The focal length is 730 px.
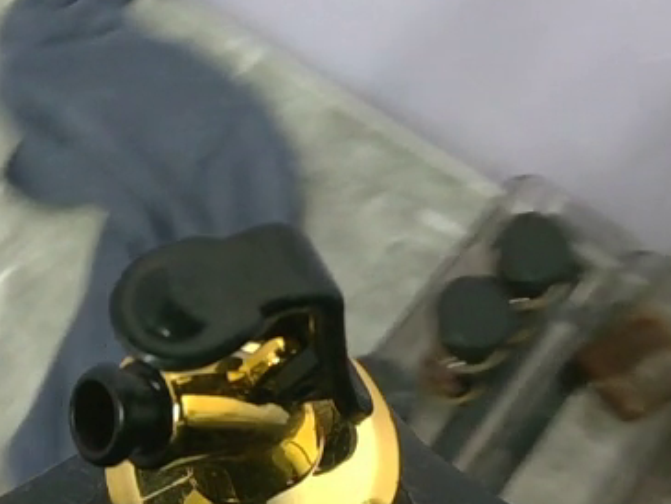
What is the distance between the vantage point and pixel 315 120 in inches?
20.64

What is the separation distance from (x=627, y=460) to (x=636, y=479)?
0.01 metres

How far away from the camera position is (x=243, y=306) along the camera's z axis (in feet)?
0.26

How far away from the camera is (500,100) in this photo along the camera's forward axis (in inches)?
18.47

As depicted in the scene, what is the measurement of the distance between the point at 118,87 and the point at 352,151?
169 mm

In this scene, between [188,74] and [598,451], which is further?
[188,74]

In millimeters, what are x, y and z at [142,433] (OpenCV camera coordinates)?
(-22, 20, 78)

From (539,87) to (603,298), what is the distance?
0.434 feet

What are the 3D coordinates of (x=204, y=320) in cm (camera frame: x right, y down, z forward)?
(-1.4, 0.8, 7.8)

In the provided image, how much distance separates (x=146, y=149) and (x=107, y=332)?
0.13m

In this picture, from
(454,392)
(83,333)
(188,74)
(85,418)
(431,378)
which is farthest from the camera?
(188,74)

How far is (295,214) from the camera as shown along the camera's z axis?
47.5 cm

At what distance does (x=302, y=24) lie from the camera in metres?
0.54

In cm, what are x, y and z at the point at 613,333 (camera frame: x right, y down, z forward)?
(16.2, 4.8, 42.8)

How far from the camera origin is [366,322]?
458 mm

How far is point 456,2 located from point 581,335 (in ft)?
0.69

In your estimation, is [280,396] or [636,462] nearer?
[280,396]

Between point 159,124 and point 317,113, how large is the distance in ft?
0.37

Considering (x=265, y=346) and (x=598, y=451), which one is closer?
(x=265, y=346)

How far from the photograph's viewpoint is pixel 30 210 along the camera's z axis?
497mm

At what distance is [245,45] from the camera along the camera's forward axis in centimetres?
55.9

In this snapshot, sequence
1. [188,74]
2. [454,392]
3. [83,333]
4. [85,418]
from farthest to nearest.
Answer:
[188,74] > [83,333] > [454,392] > [85,418]

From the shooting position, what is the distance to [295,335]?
87mm
